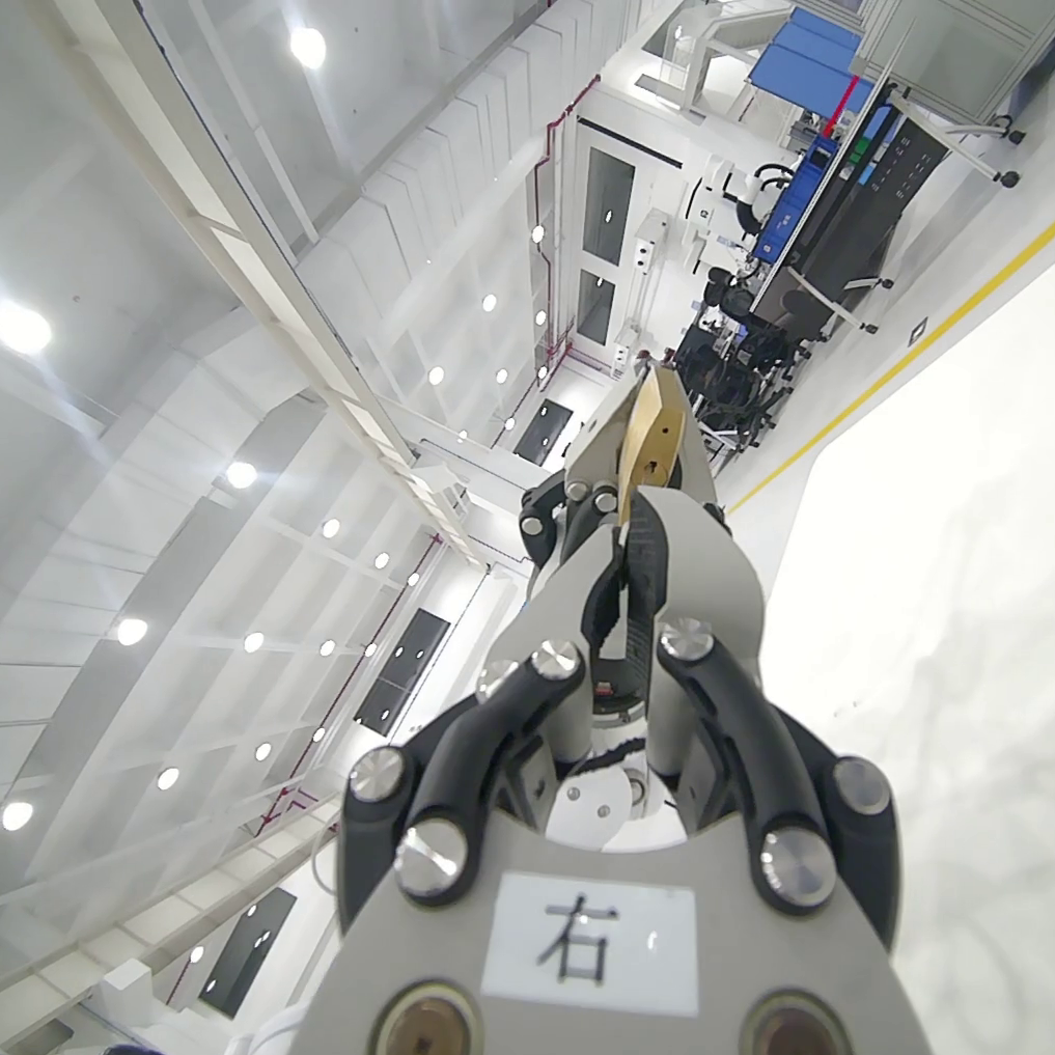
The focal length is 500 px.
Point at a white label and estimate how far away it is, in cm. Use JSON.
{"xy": [568, 941], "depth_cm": 5.1}
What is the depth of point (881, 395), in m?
2.407
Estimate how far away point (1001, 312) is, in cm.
39.4
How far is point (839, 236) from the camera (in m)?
2.689
